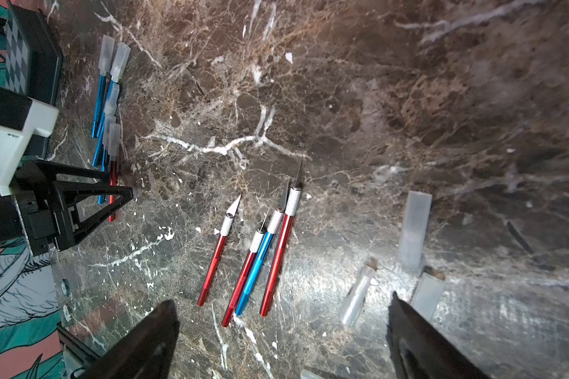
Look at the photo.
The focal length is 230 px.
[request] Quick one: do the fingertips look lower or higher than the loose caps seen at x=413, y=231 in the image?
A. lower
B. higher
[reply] A
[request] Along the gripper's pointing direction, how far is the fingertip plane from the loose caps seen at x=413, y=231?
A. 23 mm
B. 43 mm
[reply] B
